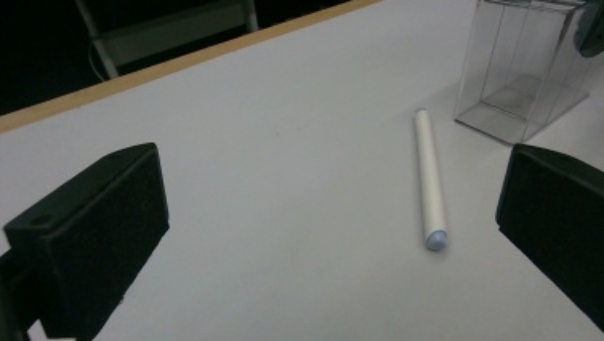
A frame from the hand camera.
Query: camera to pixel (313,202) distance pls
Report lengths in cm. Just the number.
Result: 24.2
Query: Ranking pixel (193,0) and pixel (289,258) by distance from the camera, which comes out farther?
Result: pixel (193,0)
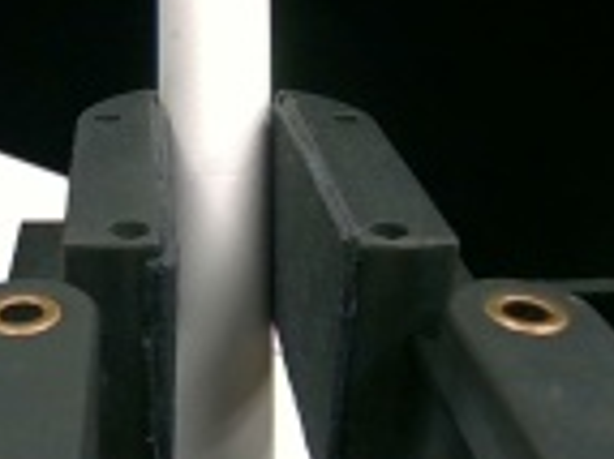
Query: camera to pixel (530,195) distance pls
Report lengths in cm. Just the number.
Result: 71.1
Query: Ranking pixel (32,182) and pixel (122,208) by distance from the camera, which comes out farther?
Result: pixel (32,182)
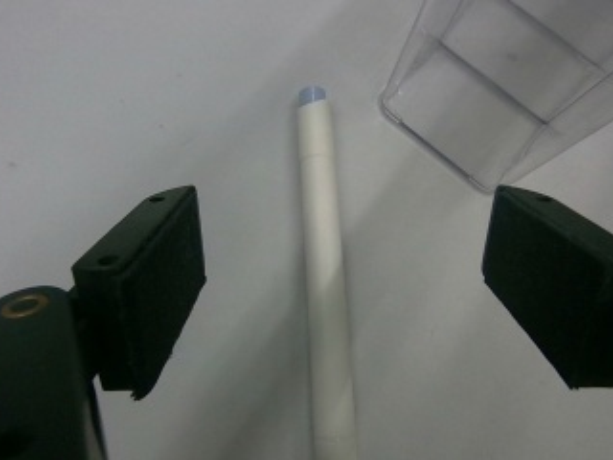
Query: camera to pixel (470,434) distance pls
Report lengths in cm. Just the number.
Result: 13.4
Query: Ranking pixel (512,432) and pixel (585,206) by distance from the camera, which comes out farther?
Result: pixel (585,206)
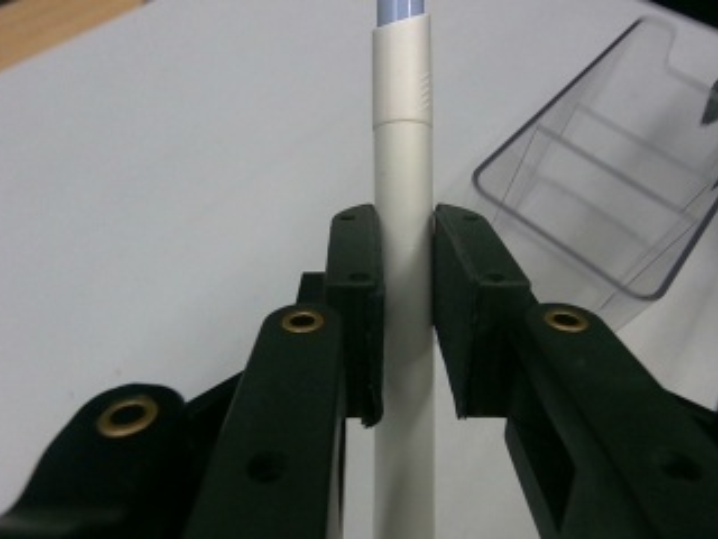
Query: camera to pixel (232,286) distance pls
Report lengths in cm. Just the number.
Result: 23.9
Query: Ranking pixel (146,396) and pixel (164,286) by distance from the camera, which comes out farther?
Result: pixel (164,286)
